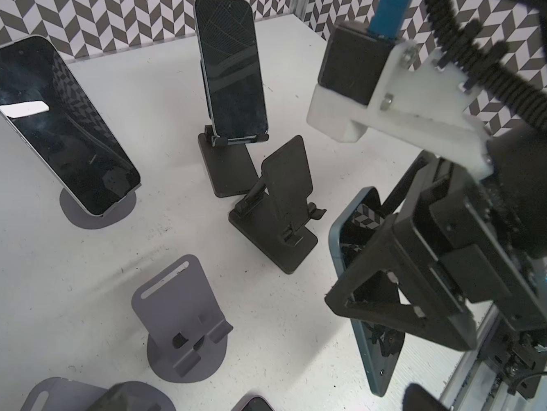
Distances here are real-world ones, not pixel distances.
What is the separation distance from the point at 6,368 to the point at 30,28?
1.503 ft

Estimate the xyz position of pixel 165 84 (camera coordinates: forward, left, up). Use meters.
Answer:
(0.501, 0.193, 0.198)

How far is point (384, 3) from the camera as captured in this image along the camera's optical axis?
13.9cm

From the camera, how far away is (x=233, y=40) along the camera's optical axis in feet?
1.18

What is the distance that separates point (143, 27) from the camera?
543mm

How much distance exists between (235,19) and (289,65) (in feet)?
0.98

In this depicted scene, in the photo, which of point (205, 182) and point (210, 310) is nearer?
point (210, 310)

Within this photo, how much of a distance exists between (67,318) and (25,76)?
0.710 ft

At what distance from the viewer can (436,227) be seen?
0.407ft

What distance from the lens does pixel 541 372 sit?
331 millimetres

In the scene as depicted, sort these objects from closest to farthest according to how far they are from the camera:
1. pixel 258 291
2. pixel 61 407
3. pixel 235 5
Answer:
pixel 61 407
pixel 258 291
pixel 235 5

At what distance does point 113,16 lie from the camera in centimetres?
49.6

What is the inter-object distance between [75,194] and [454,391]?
18.59 inches

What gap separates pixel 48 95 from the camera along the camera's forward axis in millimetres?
257

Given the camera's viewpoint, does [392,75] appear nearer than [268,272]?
Yes

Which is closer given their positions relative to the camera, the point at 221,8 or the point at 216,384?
the point at 216,384

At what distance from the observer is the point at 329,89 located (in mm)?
154

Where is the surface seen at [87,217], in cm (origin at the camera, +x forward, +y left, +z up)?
(32.8, 23.2, -1.6)

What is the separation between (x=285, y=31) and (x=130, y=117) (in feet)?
1.50

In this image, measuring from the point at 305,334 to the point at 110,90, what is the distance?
46.5 centimetres

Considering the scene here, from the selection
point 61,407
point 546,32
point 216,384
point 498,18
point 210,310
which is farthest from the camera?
point 498,18

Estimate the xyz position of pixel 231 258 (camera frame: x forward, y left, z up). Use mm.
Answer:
(345, 54, -66)

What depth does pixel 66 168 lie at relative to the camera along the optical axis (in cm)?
26.8
